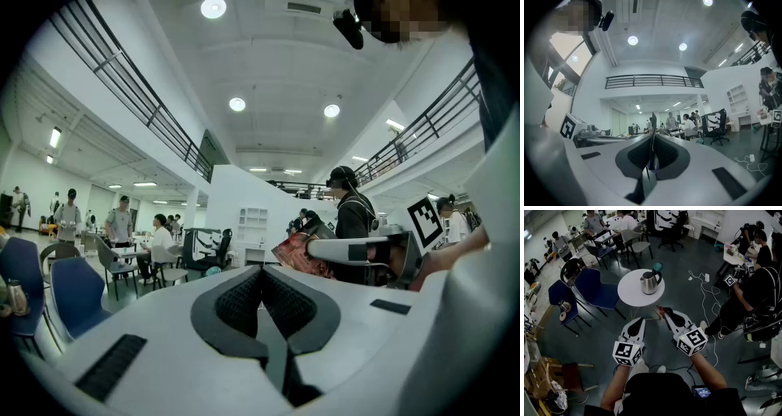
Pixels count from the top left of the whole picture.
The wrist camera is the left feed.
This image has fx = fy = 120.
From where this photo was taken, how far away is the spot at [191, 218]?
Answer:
374.3cm
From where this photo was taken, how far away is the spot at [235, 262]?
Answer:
388.9cm
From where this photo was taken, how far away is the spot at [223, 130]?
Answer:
533.2cm
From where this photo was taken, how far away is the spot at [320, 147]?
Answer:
646.2cm
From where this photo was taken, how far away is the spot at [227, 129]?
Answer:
567.0cm
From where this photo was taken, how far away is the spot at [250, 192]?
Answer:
482.4cm
